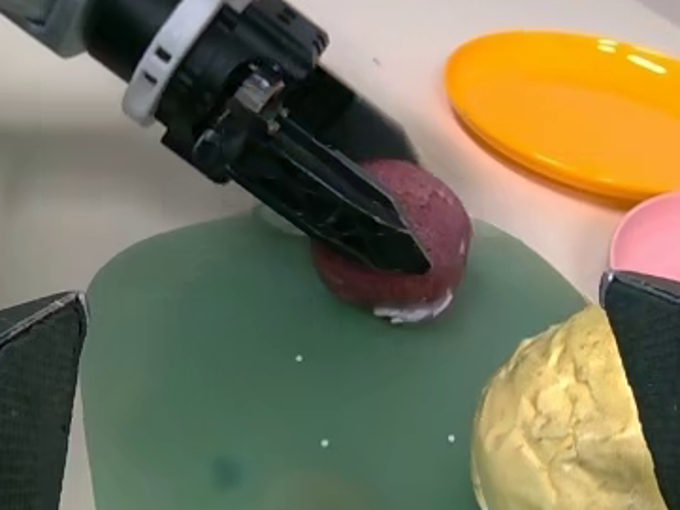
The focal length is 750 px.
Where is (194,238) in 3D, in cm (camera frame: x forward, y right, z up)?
(31.0, -6.1, 0.7)

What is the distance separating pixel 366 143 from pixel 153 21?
0.100m

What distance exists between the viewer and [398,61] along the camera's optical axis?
1.627ft

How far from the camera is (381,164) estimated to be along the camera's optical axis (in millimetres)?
280

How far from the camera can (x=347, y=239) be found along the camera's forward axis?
255mm

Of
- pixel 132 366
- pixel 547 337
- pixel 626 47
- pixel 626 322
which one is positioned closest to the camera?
pixel 626 322

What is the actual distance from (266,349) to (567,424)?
0.381 ft

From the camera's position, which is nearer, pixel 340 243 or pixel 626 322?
pixel 626 322

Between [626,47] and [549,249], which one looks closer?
[549,249]

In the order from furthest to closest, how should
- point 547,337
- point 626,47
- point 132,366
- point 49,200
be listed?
1. point 626,47
2. point 49,200
3. point 132,366
4. point 547,337

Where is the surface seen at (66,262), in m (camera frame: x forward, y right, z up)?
(0.289, -0.109, -0.003)

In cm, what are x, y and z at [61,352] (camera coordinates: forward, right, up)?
(8.8, -3.4, -1.2)

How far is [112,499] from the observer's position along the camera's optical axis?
215 millimetres

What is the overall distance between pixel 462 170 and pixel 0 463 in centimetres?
34.9

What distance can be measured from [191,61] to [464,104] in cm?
23.6

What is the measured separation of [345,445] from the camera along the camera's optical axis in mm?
242

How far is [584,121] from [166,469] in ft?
1.122

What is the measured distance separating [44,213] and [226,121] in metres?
0.122

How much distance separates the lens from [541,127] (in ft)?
1.464

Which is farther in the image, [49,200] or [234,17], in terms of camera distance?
[49,200]

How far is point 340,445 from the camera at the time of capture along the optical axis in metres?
0.242

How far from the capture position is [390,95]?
453 millimetres

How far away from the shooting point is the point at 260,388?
0.832 feet
